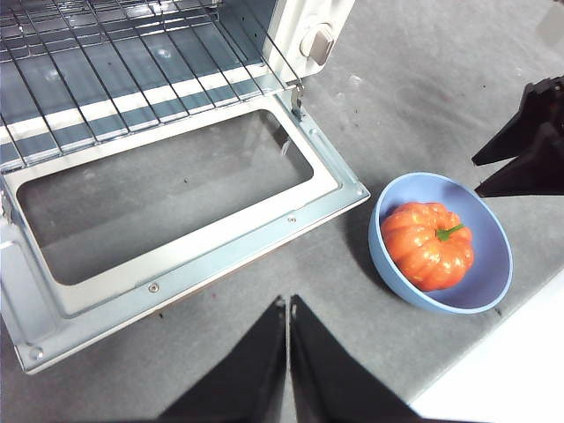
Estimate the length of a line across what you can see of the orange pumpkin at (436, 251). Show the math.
Physical size ≈ 8.1 cm
Edge pixels: (395, 210), (462, 277)
Size in pixels = sqrt((462 - 395)^2 + (277 - 210)^2) = 95 px
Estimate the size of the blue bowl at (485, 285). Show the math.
Physical size ≈ 13.4 cm
Edge pixels: (373, 212), (510, 280)
Size in pixels = sqrt((510 - 373)^2 + (280 - 212)^2) = 153 px
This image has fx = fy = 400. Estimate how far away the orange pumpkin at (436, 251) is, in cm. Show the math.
Depth = focal length * physical size / size in pixels = 400 * 8.1 / 95 = 34.1 cm
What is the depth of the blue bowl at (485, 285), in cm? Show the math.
Depth = focal length * physical size / size in pixels = 400 * 13.4 / 153 = 35.0 cm
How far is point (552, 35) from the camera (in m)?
0.724
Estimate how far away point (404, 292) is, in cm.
33.8
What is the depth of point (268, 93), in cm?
40.1
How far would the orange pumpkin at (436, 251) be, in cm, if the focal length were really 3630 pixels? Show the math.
Depth = focal length * physical size / size in pixels = 3630 * 8.1 / 95 = 309.5 cm
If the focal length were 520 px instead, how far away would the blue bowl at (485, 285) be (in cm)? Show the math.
Depth = focal length * physical size / size in pixels = 520 * 13.4 / 153 = 45.5 cm
